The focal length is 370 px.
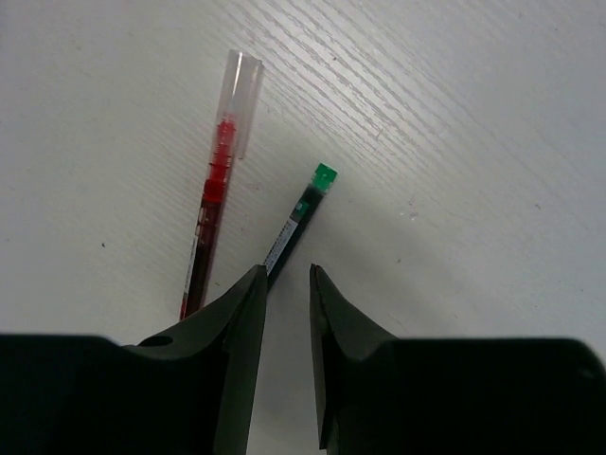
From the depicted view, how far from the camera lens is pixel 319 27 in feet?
0.526

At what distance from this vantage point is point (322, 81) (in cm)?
16.5

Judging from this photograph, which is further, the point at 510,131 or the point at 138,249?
the point at 138,249

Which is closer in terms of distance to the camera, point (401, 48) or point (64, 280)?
point (401, 48)

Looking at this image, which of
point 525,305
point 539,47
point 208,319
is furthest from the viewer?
point 525,305

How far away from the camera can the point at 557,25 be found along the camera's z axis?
0.155m

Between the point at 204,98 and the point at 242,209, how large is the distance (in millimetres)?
54

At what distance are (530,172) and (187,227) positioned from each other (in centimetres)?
16.4

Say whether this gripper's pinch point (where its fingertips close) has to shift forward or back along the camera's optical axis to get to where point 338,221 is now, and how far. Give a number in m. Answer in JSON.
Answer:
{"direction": "forward", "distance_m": 0.029}

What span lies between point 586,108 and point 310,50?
12.5 cm

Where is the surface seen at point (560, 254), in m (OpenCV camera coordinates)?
(0.123, 0.010, 0.176)

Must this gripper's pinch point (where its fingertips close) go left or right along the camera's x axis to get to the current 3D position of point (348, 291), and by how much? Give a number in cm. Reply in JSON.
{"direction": "right", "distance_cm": 2.9}

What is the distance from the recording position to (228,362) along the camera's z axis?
8.0cm

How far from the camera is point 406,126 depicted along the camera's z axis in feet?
0.548

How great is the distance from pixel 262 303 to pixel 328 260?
4.9cm

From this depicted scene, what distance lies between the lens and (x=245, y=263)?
185 millimetres

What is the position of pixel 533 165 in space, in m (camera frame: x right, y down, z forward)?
(0.105, -0.031, 0.168)

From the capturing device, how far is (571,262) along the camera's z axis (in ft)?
0.579

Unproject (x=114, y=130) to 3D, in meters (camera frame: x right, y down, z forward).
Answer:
(-0.090, -0.049, 0.174)

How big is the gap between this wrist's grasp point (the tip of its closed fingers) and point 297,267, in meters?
0.035

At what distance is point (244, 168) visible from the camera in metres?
0.175

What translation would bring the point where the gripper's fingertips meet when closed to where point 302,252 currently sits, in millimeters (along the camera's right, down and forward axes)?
(6, -7, 32)

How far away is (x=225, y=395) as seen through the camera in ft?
0.257

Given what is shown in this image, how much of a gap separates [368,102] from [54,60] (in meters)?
0.146

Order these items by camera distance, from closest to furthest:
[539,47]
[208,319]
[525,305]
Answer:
[208,319]
[539,47]
[525,305]

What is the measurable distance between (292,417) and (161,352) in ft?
0.528
